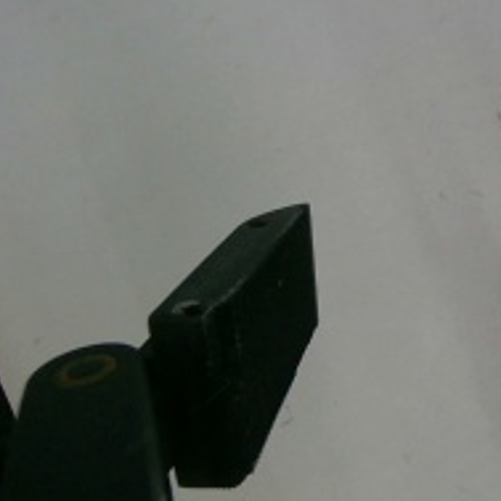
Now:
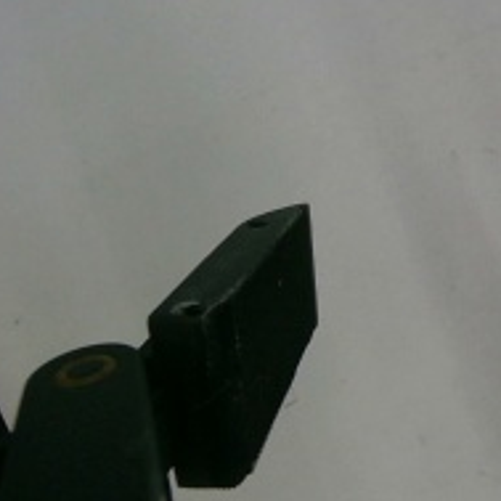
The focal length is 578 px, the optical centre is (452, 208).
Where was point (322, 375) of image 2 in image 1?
[316, 395]
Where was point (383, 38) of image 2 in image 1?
[380, 86]
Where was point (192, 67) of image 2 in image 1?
[204, 109]
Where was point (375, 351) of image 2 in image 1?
[365, 374]
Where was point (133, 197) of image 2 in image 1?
[147, 228]
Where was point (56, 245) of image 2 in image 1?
[74, 270]
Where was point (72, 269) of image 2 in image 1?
[88, 292]
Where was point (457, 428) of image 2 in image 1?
[439, 447]
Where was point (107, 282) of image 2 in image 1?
[120, 305]
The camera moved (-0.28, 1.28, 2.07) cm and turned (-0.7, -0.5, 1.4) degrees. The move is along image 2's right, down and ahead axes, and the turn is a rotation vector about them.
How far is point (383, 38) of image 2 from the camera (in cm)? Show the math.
In image 1: (380, 86)
Lens distortion: small
With the camera's turn undone = (380, 86) rotated by (0.7, 0.5, -1.4) degrees = (382, 80)
Parallax in y = 80 − 38 = 42 px
Pixels from centre = 80 − 208 = -128 px
Depth = (focal length × move down − pixels from centre × move ahead) ÷ parallax = (578 × 1.28 − (-128) × 2.07) ÷ 42 = (739.84 − (-264.96)) ÷ 42 = 1004.8 ÷ 42 = 23.9 cm
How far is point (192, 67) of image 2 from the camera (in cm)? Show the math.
In image 1: (204, 109)
Lens distortion: small
With the camera's turn undone = (204, 109) rotated by (0.7, 0.5, -1.4) degrees = (207, 108)
Parallax in y = 108 − 67 = 41 px
Pixels from centre = 108 − 208 = -100 px
Depth = (focal length × move down − pixels from centre × move ahead) ÷ parallax = (578 × 1.28 − (-100) × 2.07) ÷ 41 = (739.84 − (-207)) ÷ 41 = 946.84 ÷ 41 = 23.1 cm
